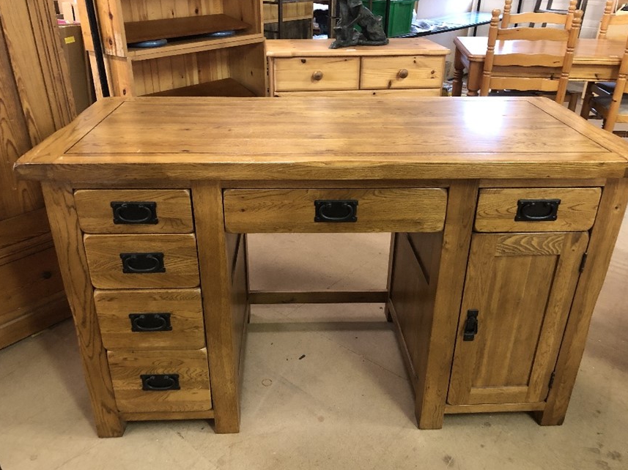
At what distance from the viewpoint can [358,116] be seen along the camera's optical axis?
164cm

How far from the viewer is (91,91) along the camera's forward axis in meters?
2.97

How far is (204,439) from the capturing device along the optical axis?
160cm

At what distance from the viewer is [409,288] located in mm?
1818

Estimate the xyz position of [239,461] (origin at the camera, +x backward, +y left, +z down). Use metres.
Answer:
(-1.53, 0.22, 0.67)

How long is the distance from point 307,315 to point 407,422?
691mm

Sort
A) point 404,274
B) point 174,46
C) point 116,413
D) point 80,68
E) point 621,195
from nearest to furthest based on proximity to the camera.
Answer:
point 621,195 < point 116,413 < point 404,274 < point 174,46 < point 80,68

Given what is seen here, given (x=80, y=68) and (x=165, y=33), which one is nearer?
(x=165, y=33)

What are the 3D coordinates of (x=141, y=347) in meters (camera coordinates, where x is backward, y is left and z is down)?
(-1.48, 0.49, 0.32)

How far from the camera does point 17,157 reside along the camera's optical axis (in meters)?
1.79

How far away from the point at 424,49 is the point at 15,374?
2631mm

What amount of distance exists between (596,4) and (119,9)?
5.28 metres

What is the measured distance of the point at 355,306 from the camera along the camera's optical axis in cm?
229

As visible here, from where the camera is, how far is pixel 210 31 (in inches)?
102

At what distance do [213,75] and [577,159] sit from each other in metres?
2.29

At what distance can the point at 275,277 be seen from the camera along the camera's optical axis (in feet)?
8.11

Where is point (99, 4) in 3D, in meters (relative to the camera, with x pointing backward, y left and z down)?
(-2.23, 0.92, -0.99)

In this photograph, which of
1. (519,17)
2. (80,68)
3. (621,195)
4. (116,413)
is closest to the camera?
(621,195)

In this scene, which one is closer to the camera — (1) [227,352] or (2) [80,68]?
(1) [227,352]

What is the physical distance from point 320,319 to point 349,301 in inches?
6.1

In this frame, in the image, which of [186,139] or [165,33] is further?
[165,33]

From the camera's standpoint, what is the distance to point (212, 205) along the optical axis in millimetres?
1303

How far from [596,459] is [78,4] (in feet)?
8.77
